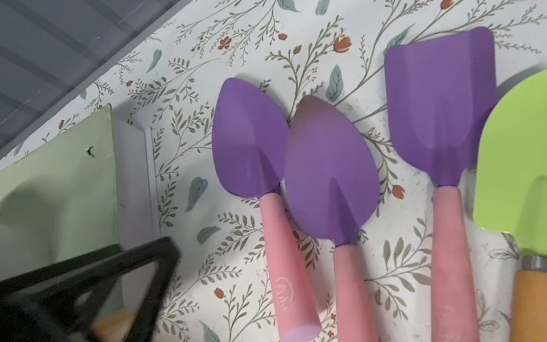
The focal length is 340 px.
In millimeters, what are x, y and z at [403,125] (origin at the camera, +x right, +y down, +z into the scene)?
(91, -29, 229)

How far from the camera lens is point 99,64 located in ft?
1.676

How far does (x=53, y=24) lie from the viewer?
45.9 cm

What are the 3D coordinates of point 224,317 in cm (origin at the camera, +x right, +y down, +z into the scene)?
(-3.5, 10.4, 26.7)

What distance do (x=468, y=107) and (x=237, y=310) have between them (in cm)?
21.3

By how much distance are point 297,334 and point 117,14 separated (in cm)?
42.0

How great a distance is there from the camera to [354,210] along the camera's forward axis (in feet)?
0.775

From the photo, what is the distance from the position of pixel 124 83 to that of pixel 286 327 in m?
0.332

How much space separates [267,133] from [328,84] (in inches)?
2.49

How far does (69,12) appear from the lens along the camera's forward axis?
0.452 meters

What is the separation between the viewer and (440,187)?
201 millimetres

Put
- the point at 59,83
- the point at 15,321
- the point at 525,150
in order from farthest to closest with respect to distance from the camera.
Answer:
the point at 59,83, the point at 525,150, the point at 15,321

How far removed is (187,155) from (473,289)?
0.869 ft

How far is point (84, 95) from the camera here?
1.522 ft

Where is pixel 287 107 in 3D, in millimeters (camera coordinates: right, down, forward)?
(15, -50, 302)

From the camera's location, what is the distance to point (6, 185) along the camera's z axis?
1.286 ft

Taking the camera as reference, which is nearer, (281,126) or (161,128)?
(281,126)

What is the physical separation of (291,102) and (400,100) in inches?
3.96

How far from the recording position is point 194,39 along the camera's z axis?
0.394 meters

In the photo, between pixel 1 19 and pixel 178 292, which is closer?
pixel 178 292

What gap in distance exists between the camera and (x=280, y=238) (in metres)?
0.241

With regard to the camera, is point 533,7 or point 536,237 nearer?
point 536,237

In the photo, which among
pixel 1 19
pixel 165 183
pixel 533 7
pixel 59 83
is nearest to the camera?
pixel 533 7
